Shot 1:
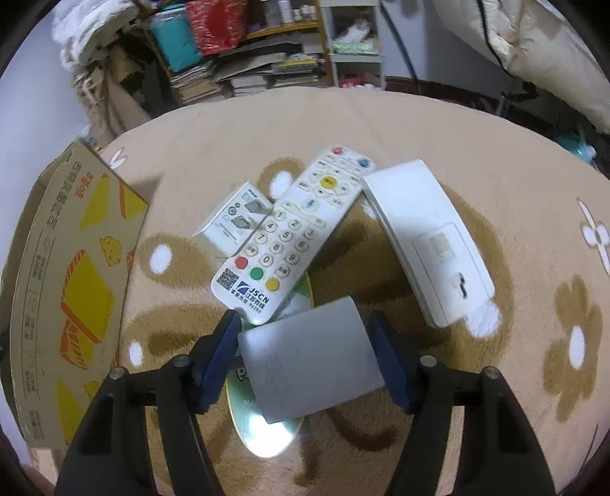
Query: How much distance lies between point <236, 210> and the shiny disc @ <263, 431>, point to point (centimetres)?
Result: 13.1
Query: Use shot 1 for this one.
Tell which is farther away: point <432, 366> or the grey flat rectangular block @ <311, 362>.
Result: grey flat rectangular block @ <311, 362>
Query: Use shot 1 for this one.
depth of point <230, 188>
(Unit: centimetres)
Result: 18.8
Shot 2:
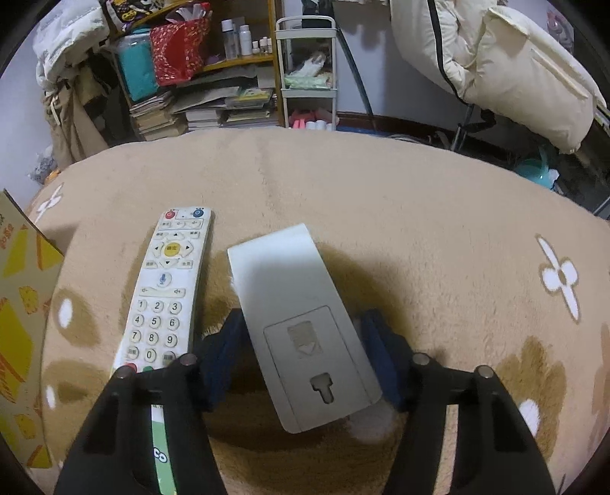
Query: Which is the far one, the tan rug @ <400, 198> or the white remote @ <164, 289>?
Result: tan rug
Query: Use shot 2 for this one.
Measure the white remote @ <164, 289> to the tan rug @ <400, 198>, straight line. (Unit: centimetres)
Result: 17.5
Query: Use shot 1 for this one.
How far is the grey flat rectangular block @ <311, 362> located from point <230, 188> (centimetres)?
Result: 15.2
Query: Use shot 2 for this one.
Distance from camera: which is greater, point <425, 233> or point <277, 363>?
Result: point <425, 233>
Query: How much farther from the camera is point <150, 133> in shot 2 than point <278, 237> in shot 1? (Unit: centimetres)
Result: 63.0
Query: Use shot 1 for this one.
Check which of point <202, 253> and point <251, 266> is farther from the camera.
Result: point <202, 253>
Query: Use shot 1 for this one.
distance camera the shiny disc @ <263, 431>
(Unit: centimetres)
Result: 10.8
